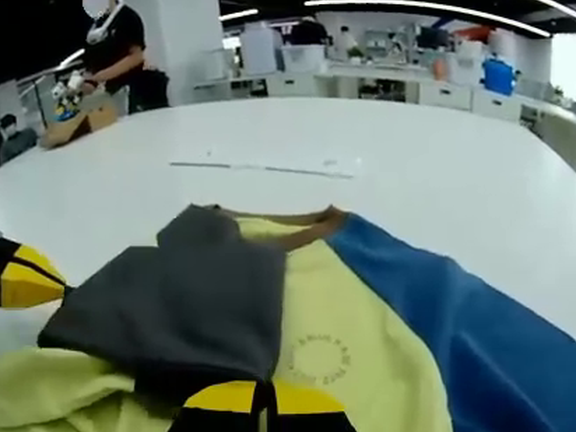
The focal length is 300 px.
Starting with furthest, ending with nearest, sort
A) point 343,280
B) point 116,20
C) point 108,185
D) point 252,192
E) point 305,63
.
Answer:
point 305,63 → point 116,20 → point 108,185 → point 252,192 → point 343,280

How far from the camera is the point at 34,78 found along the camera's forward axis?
3.604 m

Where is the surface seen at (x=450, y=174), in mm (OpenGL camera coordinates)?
(221, 60, -357)

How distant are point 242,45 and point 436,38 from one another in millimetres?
4523

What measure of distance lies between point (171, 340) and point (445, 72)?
236.9 cm

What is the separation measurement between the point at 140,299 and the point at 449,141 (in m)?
0.542

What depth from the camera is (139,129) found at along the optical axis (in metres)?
0.818

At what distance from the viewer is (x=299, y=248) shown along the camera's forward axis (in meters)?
0.229

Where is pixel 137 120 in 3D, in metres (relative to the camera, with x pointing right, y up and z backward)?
(-0.559, 0.376, -0.987)

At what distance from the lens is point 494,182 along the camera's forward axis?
0.336m

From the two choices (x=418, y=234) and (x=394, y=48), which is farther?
(x=394, y=48)

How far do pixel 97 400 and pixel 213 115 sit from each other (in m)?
0.804

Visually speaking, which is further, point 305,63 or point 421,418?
point 305,63

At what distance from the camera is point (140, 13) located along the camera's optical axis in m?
2.089

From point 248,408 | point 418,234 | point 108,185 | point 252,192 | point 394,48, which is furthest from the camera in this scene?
point 394,48

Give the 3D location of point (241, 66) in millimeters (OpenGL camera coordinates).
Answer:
(-370, 1297, -2307)

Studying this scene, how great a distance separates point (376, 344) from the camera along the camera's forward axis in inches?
5.85

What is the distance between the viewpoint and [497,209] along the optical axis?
0.904 feet

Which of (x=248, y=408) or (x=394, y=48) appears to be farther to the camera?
(x=394, y=48)

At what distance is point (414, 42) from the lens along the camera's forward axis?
16.052ft

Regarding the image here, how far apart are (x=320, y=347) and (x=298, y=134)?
431 mm

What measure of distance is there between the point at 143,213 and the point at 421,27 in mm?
6392

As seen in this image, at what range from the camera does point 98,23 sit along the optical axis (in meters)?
1.058
